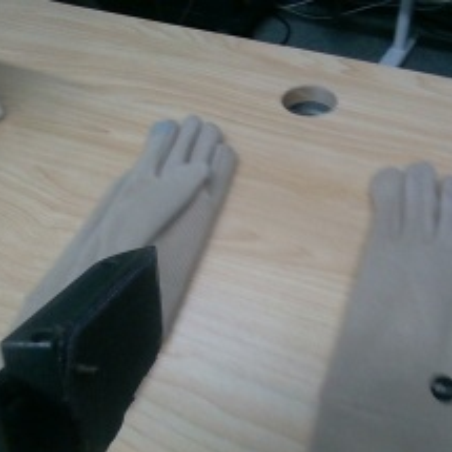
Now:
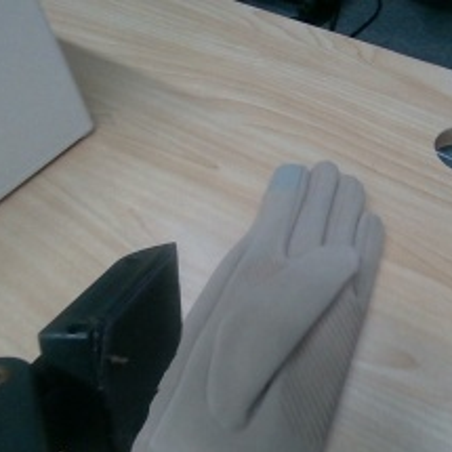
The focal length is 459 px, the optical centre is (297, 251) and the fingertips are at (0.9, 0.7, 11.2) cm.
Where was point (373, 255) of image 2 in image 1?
[226, 171]
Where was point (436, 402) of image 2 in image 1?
[271, 258]
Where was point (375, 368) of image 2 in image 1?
[226, 243]
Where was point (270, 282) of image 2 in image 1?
[143, 193]
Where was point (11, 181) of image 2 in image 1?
out of view
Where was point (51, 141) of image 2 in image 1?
out of view
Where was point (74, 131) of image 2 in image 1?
out of view
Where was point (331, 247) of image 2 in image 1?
[189, 165]
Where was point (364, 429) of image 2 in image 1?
[217, 280]
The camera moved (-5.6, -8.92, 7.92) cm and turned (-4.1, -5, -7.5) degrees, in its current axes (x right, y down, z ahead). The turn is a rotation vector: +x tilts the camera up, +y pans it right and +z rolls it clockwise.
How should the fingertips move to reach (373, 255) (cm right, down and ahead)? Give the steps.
Same point in image 1: (226, 171)
Lens distortion: small
Corrected for the turn = (226, 171) rotated by (4.1, 5, 7.5) degrees = (279, 132)
Shift in y = 132 - 255 = -123 px
Pixels from centre = 132 - 251 = -119 px
Depth = (focal length * move down - pixels from centre * move ahead) / shift = (459 * (-8.92) - (-119) * 7.92) / (-123) = (-4094.28 - (-942.48)) / (-123) = -3151.8 / (-123) = 25.6 cm
Right of the camera = (x - centre x) * depth / focal length = (373 - 297) * 25.6 / 459 = 4.2 cm
Down from the camera = (y - centre y) * depth / focal length = (255 - 251) * 25.6 / 459 = 0.2 cm
Offset = (right, down, depth) - fingertips = (4.2, 0.2, 25.6) - (0.9, 0.7, 11.2) = (3.3, -0.5, 14.4) cm
Is that point where the fingertips would close? no
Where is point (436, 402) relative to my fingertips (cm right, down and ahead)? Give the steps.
Same point in image 1: (271, 258)
Lens distortion: small
Corrected for the turn = (271, 258) rotated by (4.1, 5, 7.5) degrees = (312, 224)
Shift in y = 224 - 402 = -178 px
Pixels from centre = 224 - 251 = -27 px
Depth = (focal length * move down - pixels from centre * move ahead) / shift = (459 * (-8.92) - (-27) * 7.92) / (-178) = (-4094.28 - (-213.84)) / (-178) = -3880.44 / (-178) = 21.8 cm
Right of the camera = (x - centre x) * depth / focal length = (436 - 297) * 21.8 / 459 = 6.6 cm
Down from the camera = (y - centre y) * depth / focal length = (402 - 251) * 21.8 / 459 = 7.2 cm
Offset = (right, down, depth) - fingertips = (6.6, 7.2, 21.8) - (0.9, 0.7, 11.2) = (5.7, 6.5, 10.6) cm
Is that point where the fingertips would close? no
